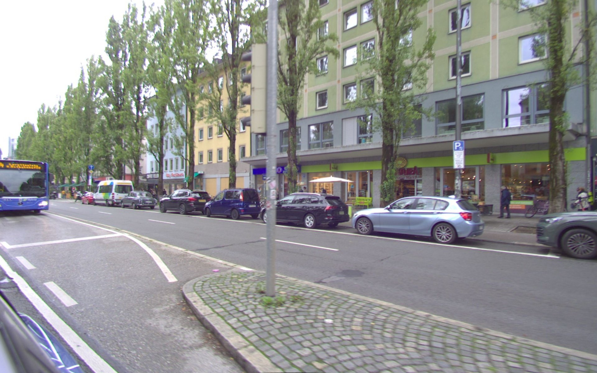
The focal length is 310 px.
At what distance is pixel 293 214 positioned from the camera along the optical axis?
13.5m

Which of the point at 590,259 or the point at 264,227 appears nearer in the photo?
the point at 590,259

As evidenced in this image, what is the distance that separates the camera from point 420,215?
9778mm

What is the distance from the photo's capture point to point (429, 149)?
64.7ft

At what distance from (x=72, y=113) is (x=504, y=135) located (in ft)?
248

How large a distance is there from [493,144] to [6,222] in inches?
991

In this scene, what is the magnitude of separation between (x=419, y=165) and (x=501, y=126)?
4970 millimetres

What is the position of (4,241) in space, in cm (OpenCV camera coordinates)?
(-851, 160, 912)

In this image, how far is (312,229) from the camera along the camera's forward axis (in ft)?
42.2

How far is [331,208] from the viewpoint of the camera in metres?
12.3

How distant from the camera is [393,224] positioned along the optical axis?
33.9 feet

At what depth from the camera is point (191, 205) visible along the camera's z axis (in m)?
19.5

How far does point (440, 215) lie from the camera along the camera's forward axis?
31.0ft

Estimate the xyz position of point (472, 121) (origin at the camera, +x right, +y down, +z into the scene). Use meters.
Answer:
(10.75, -3.77, 18.65)

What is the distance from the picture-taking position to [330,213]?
12453 millimetres

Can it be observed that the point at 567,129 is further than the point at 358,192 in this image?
No

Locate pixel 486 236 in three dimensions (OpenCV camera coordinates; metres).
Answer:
(6.16, 1.57, 9.93)

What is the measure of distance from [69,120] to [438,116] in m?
70.7

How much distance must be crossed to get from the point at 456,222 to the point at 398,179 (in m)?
7.23

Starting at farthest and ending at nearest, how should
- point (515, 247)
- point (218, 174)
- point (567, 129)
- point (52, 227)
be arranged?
point (218, 174) > point (52, 227) > point (567, 129) > point (515, 247)

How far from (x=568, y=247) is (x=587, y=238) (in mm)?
397

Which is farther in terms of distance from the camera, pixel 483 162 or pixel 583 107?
pixel 483 162

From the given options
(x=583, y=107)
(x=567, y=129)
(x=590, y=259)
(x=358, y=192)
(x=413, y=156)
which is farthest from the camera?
(x=358, y=192)
